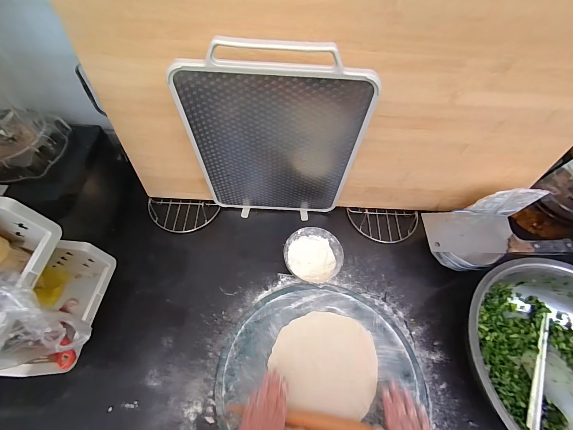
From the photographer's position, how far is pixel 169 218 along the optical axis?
2.022 ft

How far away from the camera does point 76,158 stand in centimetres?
50.6

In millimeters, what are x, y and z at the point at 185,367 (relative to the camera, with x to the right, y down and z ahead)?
(-185, 279, 471)

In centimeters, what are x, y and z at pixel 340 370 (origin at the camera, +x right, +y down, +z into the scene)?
(9.9, 28.6, 47.4)

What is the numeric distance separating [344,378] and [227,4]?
2.025 feet

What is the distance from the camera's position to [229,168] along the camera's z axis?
499mm

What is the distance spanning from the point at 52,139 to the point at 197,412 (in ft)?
1.807

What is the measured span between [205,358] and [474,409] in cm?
49.8

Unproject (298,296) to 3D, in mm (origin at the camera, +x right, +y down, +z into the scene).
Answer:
(25, 167, 530)

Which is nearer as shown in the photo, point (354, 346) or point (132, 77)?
point (132, 77)

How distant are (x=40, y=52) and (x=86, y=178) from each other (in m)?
0.229

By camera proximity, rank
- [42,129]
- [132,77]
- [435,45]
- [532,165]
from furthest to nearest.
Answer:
[532,165] → [42,129] → [132,77] → [435,45]

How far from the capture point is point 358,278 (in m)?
0.565

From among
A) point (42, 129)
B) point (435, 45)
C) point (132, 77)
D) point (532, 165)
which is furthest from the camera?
point (532, 165)

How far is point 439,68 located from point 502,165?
10.93 inches

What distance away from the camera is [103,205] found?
0.553m

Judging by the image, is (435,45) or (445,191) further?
(445,191)

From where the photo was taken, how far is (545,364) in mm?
471

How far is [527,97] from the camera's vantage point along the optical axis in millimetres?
426

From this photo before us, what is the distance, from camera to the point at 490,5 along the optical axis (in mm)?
347

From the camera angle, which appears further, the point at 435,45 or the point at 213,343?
the point at 213,343

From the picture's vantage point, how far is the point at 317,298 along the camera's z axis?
0.531 meters

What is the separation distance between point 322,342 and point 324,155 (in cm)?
35.3
